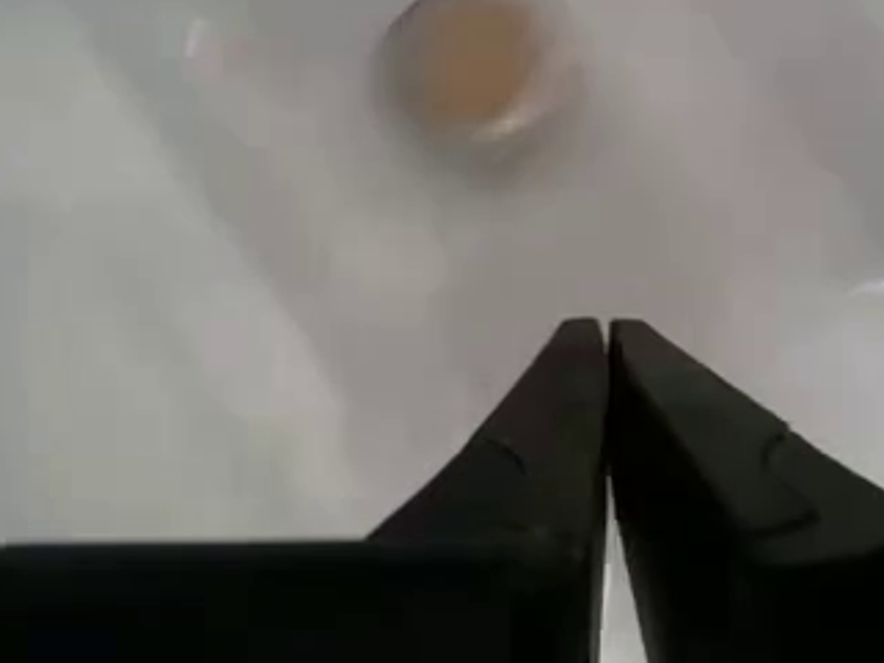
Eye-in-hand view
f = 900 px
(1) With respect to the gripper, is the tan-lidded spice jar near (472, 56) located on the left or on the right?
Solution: Left
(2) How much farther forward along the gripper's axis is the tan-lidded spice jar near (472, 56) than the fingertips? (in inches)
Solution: About 6.0 inches
